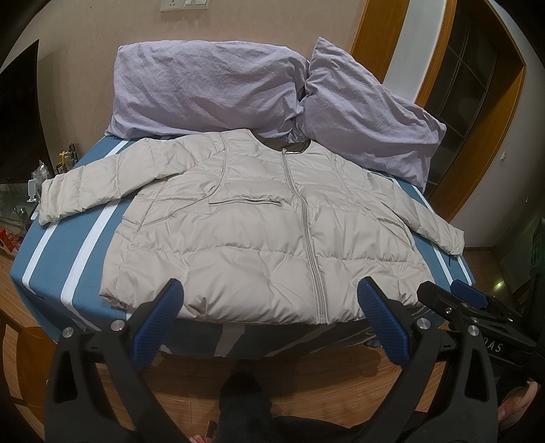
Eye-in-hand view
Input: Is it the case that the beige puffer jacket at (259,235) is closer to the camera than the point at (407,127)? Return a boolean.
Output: True
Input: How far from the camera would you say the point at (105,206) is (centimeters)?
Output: 30.8 centimeters.
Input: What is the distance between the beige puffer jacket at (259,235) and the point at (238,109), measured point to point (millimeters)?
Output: 411 millimeters.
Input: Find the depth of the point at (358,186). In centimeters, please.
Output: 49.4 centimeters.
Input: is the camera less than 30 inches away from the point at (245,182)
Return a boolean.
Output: True
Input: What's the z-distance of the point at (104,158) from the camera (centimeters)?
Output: 37.0 centimeters.
